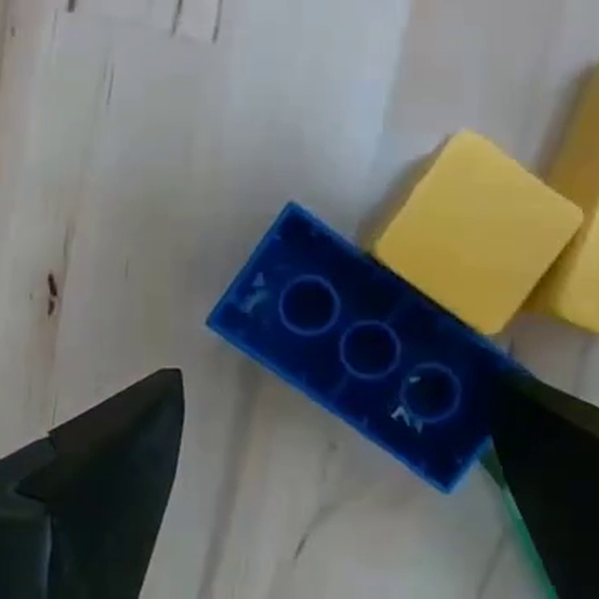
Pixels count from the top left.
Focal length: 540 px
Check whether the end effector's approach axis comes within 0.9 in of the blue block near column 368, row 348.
yes
